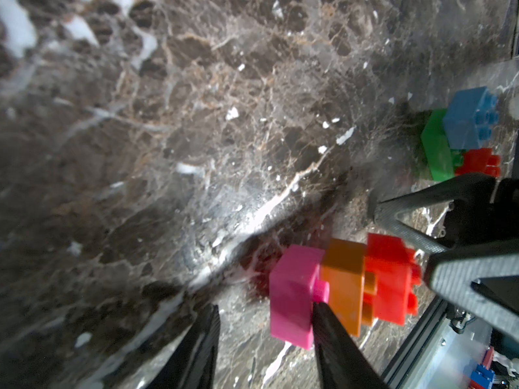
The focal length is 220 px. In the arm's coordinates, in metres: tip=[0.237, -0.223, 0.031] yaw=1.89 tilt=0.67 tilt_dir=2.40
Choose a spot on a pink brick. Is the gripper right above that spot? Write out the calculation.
Pink brick: pixel (289, 295)
Going straight down, the gripper lands at: (241, 290)
Gap right in the picture ≈ 0.010 m
Gap up in the picture ≈ 0.006 m, after correcting for the viewing angle (in raw pixels, the point is below the landing spot)
Picture right, in the arm's axes = (cos(yaw), sin(yaw)) = (cos(1.89), sin(1.89)) = (-0.314, 0.949)
Picture up, in the arm's axes = (-sin(yaw), cos(yaw)) = (-0.949, -0.314)
Move = gap right × picture right + gap up × picture up = 0.010 × (-0.314, 0.949) + 0.006 × (-0.949, -0.314) = (-0.009, 0.008) m
Target = tip + move = (0.237, -0.223) + (-0.009, 0.008) = (0.228, -0.215) m
Distance to move = √((-0.009)² + 0.008²) = 0.012 m
Lined up (within 0.02 m)? 0.012 < 0.02, so yes
